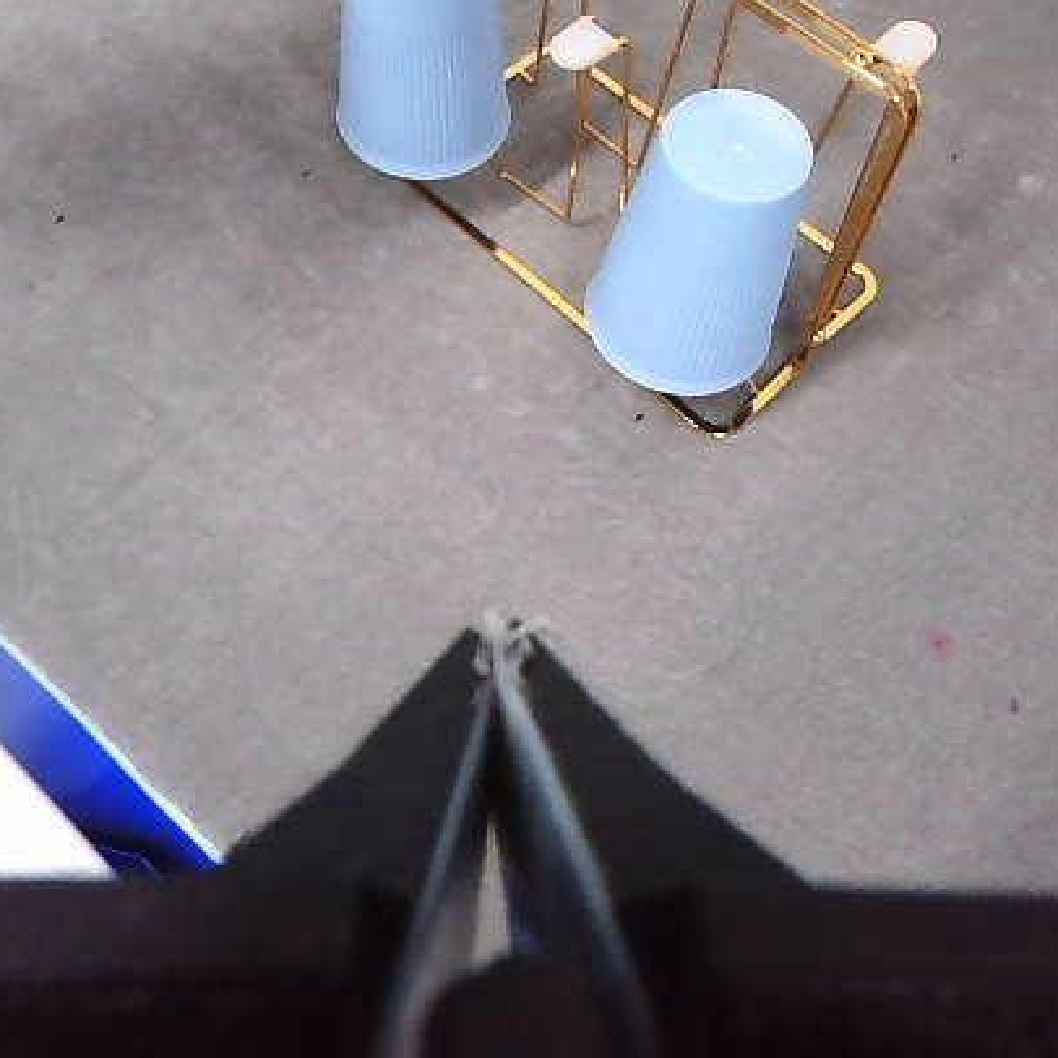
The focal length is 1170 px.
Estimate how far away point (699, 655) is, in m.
0.482
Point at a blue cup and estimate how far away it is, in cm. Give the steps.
Location: (686, 287)
Endpoints: (661, 389), (734, 90)
Apparent span = sqrt((734 - 661)**2 + (389 - 90)**2) = 308 px
Real span ~ 12.3 cm
Distance = focal length * real span / apparent span = 1170 * 12.3 / 308 = 46.7 cm
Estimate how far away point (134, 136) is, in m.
0.599
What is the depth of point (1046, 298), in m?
0.573
